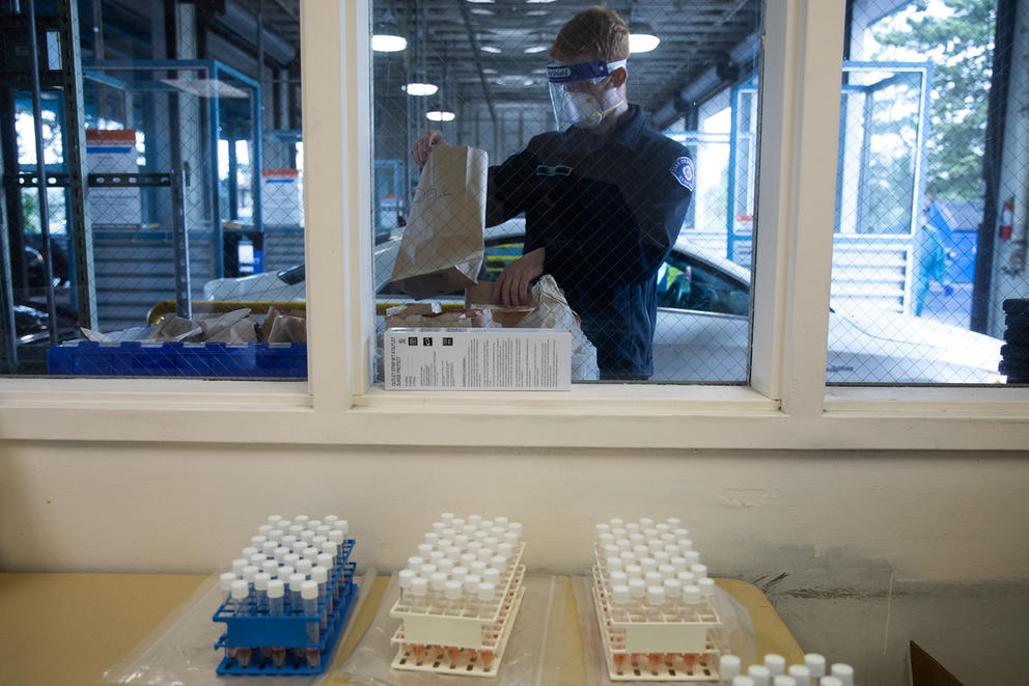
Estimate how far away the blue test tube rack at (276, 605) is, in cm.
90.1
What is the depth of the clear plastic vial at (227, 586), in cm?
91.4
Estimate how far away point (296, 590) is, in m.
0.90
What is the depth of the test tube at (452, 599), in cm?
88.9
